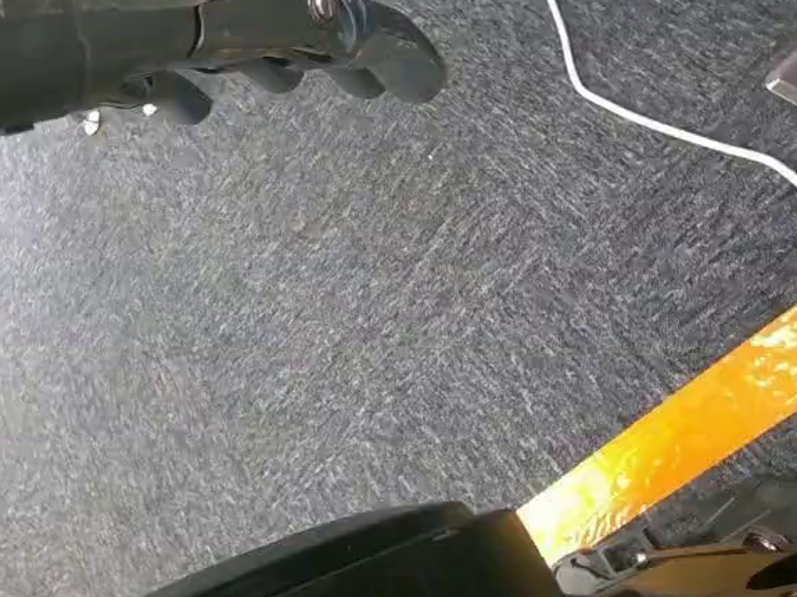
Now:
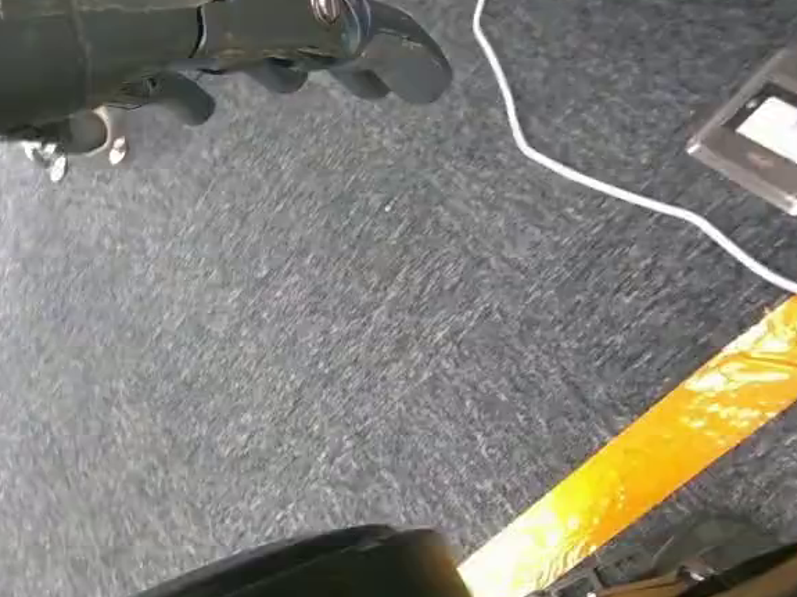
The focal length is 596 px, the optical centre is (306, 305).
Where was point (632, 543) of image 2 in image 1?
[686, 504]
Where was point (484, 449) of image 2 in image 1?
[529, 406]
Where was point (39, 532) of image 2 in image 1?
[85, 480]
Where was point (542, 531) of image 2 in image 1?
[589, 489]
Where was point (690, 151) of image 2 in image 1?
[769, 87]
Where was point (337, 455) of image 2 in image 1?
[377, 409]
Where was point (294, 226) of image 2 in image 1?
[332, 176]
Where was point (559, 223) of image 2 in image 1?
[616, 169]
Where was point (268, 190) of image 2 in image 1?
[305, 139]
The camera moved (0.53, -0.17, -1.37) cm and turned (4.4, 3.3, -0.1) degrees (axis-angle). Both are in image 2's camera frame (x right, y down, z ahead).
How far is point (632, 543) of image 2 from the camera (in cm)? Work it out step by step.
Same point in image 1: (686, 504)
Lens distortion: small
Corrected for the turn = (686, 504) rotated by (-4.4, -3.3, 0.1) degrees = (649, 549)
Shift in x = 649 - 632 = 17 px
Pixels from centre = 649 - 306 = 343 px
Depth = (focal length × move right - pixels from centre × move ahead) / shift = (596 × 0.53 - 343 × (-1.37)) / 17 = (315.88 - (-469.91)) / 17 = 785.79 / 17 = 46.2 cm
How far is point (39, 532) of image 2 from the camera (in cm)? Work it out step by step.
Same point in image 1: (85, 480)
Lens distortion: small
Corrected for the turn = (85, 480) rotated by (-4.4, -3.3, 0.1) degrees = (38, 535)
Shift in y = 535 - 532 = 3 px, too small to triangulate
Depth by eye ≈ 93.6 cm
